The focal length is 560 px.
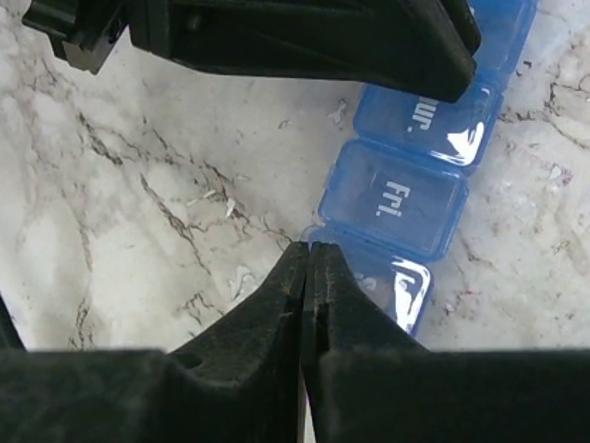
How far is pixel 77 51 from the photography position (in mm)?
122

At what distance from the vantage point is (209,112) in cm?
20.8

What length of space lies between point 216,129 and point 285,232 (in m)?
0.047

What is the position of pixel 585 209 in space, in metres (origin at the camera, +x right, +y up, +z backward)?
(0.088, 0.004, -0.163)

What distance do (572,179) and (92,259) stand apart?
0.563 feet

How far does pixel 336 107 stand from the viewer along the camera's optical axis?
192 millimetres

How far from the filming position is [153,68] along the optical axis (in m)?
0.219

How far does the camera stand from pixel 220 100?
0.681 feet

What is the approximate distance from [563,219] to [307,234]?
0.081 meters

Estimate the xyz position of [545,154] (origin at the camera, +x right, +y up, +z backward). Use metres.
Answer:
(0.078, 0.021, -0.168)

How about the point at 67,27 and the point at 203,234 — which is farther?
the point at 203,234

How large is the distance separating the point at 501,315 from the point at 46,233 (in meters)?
0.172

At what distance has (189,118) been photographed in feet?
0.692

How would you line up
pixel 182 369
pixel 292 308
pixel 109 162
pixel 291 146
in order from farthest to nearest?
pixel 109 162 > pixel 291 146 > pixel 292 308 > pixel 182 369

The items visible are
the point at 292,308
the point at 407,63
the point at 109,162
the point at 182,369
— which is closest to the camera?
the point at 182,369

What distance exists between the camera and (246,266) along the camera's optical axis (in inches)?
7.75

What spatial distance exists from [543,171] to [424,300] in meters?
0.057

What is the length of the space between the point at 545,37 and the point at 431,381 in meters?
0.170

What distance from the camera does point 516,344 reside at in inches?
6.51

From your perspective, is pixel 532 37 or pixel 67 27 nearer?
pixel 67 27

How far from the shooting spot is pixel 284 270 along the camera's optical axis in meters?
0.119

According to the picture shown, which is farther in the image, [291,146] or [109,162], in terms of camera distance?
[109,162]

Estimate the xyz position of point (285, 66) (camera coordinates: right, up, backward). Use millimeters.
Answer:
(-2, 40, -142)
